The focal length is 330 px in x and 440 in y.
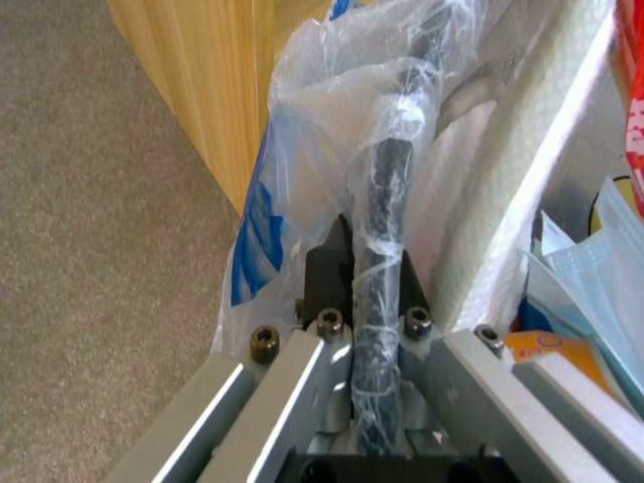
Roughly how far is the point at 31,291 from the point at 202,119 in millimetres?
242

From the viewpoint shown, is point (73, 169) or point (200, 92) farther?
point (73, 169)

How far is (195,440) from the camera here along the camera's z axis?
0.069m

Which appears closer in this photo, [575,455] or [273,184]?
[575,455]

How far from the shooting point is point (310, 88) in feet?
0.430

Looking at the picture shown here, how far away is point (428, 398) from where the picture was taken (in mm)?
96

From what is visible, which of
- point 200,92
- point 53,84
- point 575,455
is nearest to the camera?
point 575,455

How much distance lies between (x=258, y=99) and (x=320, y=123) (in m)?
0.133

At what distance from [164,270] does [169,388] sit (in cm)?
10.6

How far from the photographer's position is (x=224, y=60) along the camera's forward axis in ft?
0.857

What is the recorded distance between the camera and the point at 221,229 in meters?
0.425

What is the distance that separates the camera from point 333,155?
5.06 inches

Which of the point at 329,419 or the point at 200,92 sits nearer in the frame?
the point at 329,419

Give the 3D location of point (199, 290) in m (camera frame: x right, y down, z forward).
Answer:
(-0.147, 0.044, 0.396)

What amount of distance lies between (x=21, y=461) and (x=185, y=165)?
0.292 meters

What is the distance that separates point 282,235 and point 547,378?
0.106 meters

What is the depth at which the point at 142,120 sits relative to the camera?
0.464 metres

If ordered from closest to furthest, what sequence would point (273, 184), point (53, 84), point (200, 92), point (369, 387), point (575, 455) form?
point (575, 455) → point (369, 387) → point (273, 184) → point (200, 92) → point (53, 84)

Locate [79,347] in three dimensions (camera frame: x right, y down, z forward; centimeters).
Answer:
(-26.6, 8.8, 35.8)

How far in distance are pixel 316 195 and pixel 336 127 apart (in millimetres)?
24

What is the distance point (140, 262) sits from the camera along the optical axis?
398 mm

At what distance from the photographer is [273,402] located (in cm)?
7.5

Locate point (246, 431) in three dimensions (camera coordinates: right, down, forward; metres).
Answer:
(-0.016, 0.030, 0.069)
